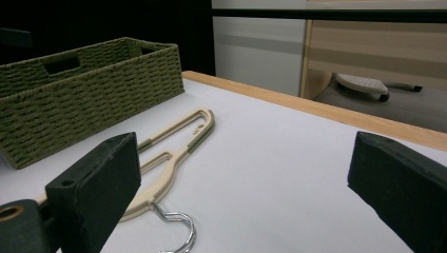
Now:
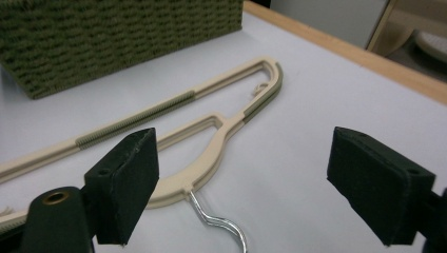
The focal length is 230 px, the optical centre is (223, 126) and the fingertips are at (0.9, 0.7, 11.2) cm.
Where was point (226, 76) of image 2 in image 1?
[173, 125]
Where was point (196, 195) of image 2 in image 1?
[158, 204]
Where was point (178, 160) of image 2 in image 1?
[142, 186]
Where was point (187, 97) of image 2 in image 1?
[145, 144]
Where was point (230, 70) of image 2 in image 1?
[176, 120]
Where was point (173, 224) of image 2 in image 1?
[142, 227]
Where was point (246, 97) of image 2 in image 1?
[189, 136]
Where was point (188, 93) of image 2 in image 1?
[146, 141]
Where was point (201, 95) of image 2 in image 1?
[157, 141]
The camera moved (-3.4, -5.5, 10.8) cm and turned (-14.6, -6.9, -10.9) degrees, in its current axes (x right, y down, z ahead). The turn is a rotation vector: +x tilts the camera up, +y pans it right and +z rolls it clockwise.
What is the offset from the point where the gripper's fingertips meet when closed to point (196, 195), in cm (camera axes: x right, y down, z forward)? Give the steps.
Match in image 1: (158, 204)
Lens distortion: small
Corrected for the turn = (158, 204) rotated by (14.6, 6.9, 10.9) degrees = (182, 132)
Disparity in y = 132 - 195 = -63 px
Pixels from centre = 132 - 126 = 6 px
Depth = (focal length * move down - pixels from centre * move ahead) / disparity = (230 * (-5.5) - 6 * 10.8) / (-63) = (-1265 - 64.8) / (-63) = -1329.8 / (-63) = 21.1 cm
Right of the camera = (x - centre x) * depth / focal length = (196 - 223) * 21.1 / 230 = -2.5 cm
Down from the camera = (y - centre y) * depth / focal length = (195 - 126) * 21.1 / 230 = 6.3 cm
Offset = (right, down, depth) - fingertips = (-2.5, 6.3, 21.1) - (0.9, 0.7, 11.2) = (-3.4, 5.6, 9.9) cm
If I closed now, would that point be between the fingertips? no
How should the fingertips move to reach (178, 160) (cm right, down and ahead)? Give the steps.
Match in image 1: (142, 186)
Lens distortion: small
Corrected for the turn = (142, 186) rotated by (14.6, 6.9, 10.9) degrees = (170, 113)
Disparity in y = 113 - 160 = -47 px
Pixels from centre = 113 - 126 = -13 px
Depth = (focal length * move down - pixels from centre * move ahead) / disparity = (230 * (-5.5) - (-13) * 10.8) / (-47) = (-1265 - (-140.4)) / (-47) = -1124.6 / (-47) = 23.9 cm
Right of the camera = (x - centre x) * depth / focal length = (178 - 223) * 23.9 / 230 = -4.7 cm
Down from the camera = (y - centre y) * depth / focal length = (160 - 126) * 23.9 / 230 = 3.5 cm
Offset = (right, down, depth) - fingertips = (-4.7, 3.5, 23.9) - (0.9, 0.7, 11.2) = (-5.6, 2.8, 12.7) cm
If I closed now, would that point be between the fingertips? no
